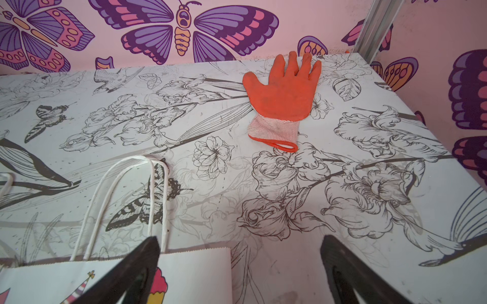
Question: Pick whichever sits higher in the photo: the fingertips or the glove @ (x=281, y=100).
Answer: the glove @ (x=281, y=100)

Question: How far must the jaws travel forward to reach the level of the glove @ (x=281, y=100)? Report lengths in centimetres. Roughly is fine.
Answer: 21 centimetres

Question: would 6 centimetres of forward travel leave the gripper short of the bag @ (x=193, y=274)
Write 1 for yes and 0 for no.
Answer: 0

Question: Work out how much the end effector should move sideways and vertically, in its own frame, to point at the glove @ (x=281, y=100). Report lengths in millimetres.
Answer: 64 millimetres to the right, 31 millimetres up

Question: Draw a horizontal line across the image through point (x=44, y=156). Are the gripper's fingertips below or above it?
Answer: below

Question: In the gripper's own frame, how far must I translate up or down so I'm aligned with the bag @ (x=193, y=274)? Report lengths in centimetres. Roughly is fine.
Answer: 7 centimetres down

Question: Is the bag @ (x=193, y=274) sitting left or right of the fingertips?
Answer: left

